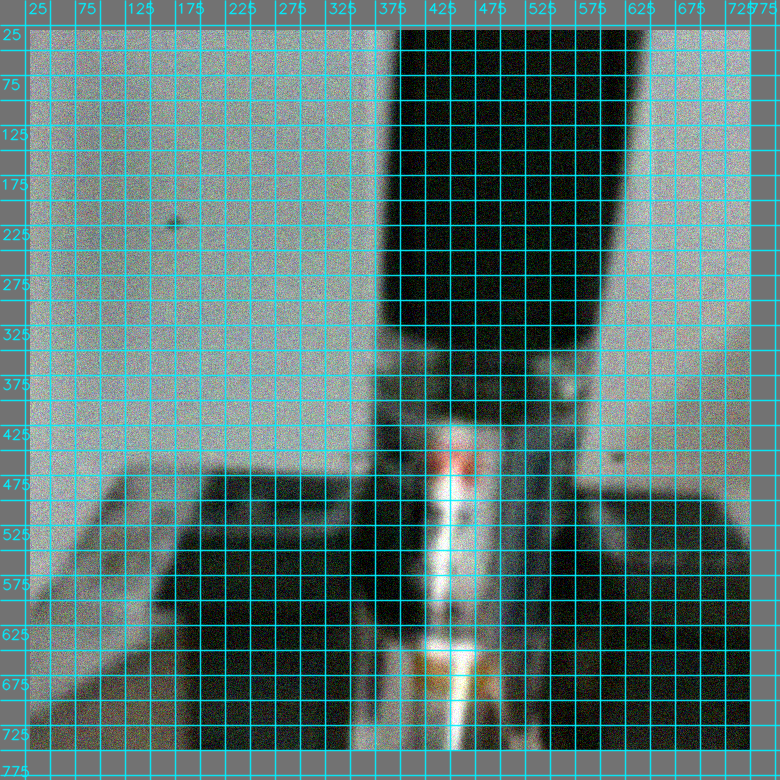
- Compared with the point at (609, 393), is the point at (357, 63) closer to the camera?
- Yep
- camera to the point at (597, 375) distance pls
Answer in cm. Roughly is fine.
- I'd estimate 23 cm.
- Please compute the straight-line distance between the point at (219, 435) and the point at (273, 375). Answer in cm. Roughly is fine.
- Roughly 2 cm in a straight line.
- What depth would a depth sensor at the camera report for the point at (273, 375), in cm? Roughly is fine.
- About 22 cm.
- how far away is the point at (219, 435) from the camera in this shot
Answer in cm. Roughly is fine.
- 23 cm, roughly.
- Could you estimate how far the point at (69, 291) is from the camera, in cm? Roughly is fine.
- 21 cm, roughly.
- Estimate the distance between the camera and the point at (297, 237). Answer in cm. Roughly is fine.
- It's about 20 cm away.
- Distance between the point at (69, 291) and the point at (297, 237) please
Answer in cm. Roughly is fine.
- I'd say 5 cm.
